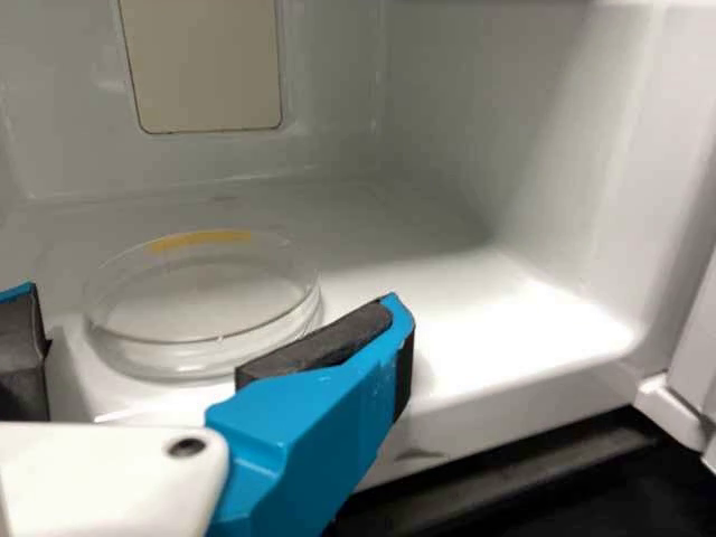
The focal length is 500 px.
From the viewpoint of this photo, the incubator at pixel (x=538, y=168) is 25.8 cm away.
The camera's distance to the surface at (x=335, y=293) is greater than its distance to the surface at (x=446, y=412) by 5.7 cm.
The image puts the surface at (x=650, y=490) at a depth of 23.1 cm.
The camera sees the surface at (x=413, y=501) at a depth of 19.3 cm.
